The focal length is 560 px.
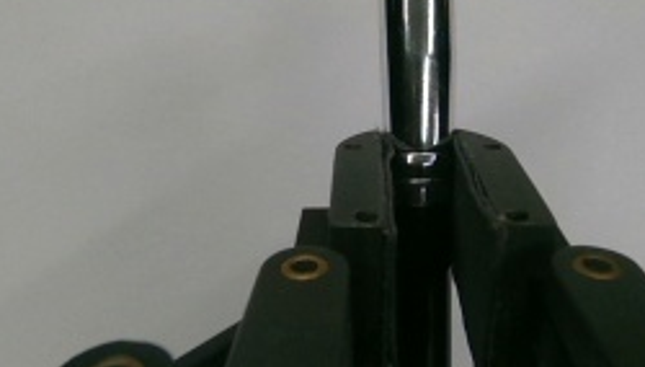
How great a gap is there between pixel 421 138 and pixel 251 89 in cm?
13.9

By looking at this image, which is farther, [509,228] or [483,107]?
[483,107]

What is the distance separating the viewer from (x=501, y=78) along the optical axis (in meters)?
0.210

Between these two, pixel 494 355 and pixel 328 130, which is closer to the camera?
pixel 494 355

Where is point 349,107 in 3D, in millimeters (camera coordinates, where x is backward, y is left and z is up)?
(-210, -11, 29)

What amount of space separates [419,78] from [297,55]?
0.467 ft

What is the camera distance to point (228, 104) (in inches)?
8.41

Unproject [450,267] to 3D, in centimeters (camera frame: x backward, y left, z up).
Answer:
(-9.0, -2.1, -1.3)

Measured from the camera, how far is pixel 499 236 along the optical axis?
0.071 meters

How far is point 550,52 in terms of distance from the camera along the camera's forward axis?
214 mm

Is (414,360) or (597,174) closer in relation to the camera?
(414,360)

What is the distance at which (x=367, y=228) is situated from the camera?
0.238 ft

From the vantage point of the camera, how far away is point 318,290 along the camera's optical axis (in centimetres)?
6.6

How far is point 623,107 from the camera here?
0.201m

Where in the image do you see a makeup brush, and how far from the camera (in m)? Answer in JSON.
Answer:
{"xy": [414, 32], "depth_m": 0.084}

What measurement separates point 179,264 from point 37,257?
0.048 meters

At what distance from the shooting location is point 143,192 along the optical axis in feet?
0.660

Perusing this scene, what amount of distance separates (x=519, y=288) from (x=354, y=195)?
2.5 cm
